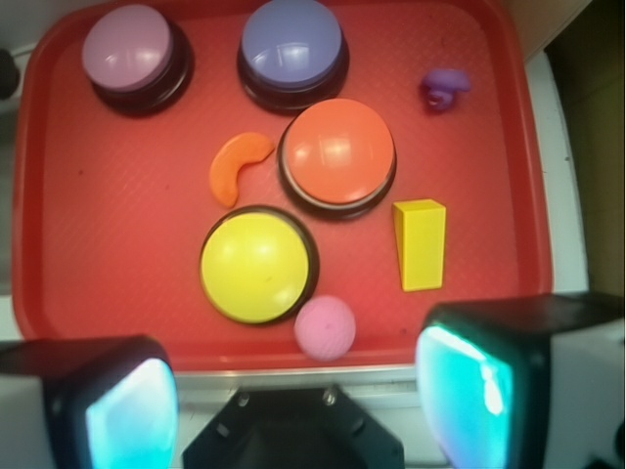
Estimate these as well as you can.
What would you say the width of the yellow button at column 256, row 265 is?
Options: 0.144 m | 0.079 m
0.079 m
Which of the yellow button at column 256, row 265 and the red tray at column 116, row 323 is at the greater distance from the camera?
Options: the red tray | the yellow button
the red tray
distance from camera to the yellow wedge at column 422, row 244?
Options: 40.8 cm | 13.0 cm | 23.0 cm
23.0 cm
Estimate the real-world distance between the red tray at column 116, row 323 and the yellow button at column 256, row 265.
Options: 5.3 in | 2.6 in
5.3 in
